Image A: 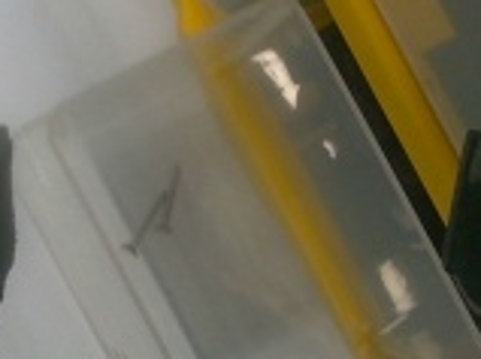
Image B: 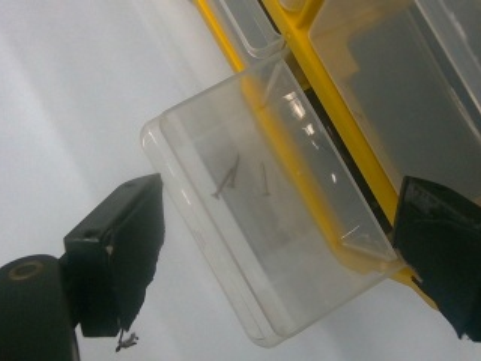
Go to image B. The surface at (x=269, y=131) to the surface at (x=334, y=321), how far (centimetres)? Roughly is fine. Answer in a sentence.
The Euclidean distance from the surface at (x=269, y=131) to the surface at (x=334, y=321) measures 16 cm.
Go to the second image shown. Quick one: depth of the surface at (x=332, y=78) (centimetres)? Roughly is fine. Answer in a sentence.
Along the camera's viewing axis, the surface at (x=332, y=78) is 14 cm out.
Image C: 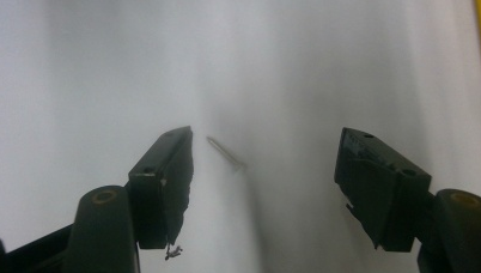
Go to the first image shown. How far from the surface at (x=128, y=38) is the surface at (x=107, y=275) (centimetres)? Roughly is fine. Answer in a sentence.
The distance separating the surface at (x=107, y=275) and the surface at (x=128, y=38) is roughly 9 cm.
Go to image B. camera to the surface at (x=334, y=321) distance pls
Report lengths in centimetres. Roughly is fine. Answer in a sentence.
The surface at (x=334, y=321) appears at a camera distance of 25 cm.
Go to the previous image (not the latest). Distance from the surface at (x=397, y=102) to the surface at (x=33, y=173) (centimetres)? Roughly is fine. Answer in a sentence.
From the surface at (x=33, y=173) to the surface at (x=397, y=102) it is 25 cm.
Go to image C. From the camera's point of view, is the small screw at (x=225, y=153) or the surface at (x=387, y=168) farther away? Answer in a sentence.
Between the small screw at (x=225, y=153) and the surface at (x=387, y=168), the one that lies farther from the camera is the small screw at (x=225, y=153).
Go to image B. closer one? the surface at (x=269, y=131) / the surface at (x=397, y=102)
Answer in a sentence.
The nearer to the camera, of the surface at (x=269, y=131) and the surface at (x=397, y=102), is the surface at (x=397, y=102).
